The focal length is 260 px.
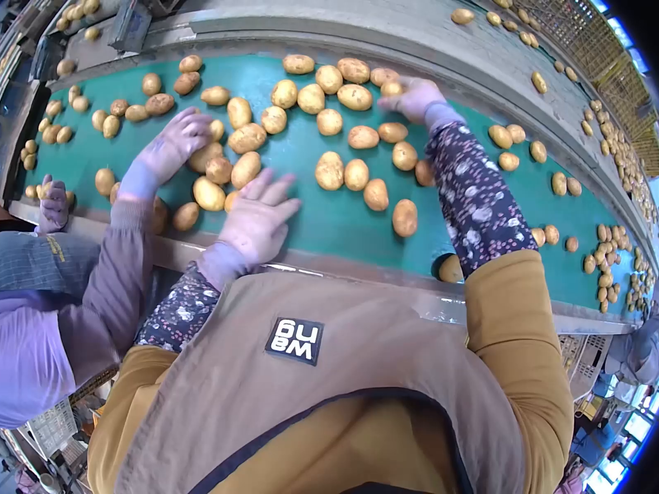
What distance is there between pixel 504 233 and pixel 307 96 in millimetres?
350

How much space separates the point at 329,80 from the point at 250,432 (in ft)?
1.552

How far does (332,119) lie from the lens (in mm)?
369

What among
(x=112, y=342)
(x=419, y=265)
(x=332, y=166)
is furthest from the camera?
(x=419, y=265)

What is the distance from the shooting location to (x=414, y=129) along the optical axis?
1.373ft

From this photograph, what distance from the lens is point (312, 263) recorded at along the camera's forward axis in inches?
16.06

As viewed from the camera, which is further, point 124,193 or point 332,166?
point 332,166

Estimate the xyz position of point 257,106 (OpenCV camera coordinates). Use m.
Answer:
(-0.123, -0.255, 0.395)

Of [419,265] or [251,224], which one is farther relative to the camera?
[419,265]

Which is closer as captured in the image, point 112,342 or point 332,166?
point 112,342

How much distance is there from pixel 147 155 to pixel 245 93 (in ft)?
0.719

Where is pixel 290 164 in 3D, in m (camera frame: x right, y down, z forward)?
(-0.063, -0.136, 0.401)

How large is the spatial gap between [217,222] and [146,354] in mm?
242

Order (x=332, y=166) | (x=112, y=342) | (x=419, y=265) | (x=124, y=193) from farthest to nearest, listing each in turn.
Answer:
(x=419, y=265) > (x=332, y=166) > (x=124, y=193) > (x=112, y=342)

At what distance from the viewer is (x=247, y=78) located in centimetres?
39.3

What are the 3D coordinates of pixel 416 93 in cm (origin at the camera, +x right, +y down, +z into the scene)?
(13.2, -22.1, 30.8)

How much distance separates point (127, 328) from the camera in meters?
0.232

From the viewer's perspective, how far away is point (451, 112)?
28.5 centimetres

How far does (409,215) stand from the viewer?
1.268 ft

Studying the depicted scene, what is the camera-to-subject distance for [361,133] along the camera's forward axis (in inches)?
14.81

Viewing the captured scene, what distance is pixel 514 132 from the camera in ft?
1.320

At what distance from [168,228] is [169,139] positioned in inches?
6.48

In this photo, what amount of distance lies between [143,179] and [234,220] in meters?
0.145
